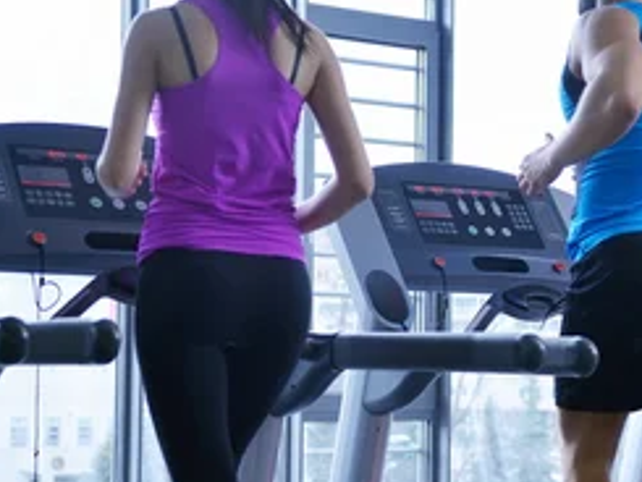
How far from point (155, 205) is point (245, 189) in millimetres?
148

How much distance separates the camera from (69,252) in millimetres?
3234

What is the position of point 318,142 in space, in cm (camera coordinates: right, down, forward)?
(-1, -31, 546)

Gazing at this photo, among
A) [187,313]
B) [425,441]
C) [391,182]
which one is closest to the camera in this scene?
[187,313]

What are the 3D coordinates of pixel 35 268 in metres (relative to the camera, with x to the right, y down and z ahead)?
(-0.53, 0.05, 3.23)

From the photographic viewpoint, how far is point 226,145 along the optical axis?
2764mm

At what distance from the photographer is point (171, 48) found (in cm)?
274

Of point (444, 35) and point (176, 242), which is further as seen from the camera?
point (444, 35)

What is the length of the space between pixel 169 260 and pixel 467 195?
1.34 metres

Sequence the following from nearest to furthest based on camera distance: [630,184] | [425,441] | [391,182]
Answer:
[630,184]
[391,182]
[425,441]

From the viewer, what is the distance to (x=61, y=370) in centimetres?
497

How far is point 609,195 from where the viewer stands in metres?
3.26

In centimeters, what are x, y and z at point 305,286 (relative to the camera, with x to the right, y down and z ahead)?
(-3, 8, 286)

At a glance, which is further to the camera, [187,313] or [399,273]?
[399,273]

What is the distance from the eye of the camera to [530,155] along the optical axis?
331 centimetres

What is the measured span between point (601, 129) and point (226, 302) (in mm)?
834

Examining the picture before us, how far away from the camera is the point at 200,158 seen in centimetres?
275

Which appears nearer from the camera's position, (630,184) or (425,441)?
(630,184)

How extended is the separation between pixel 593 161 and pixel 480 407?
2.64 meters

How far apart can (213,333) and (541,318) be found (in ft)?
4.62

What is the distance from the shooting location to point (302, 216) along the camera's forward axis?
3.02m

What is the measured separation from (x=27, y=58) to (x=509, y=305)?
5.94 feet

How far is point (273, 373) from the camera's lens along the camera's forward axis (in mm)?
2838
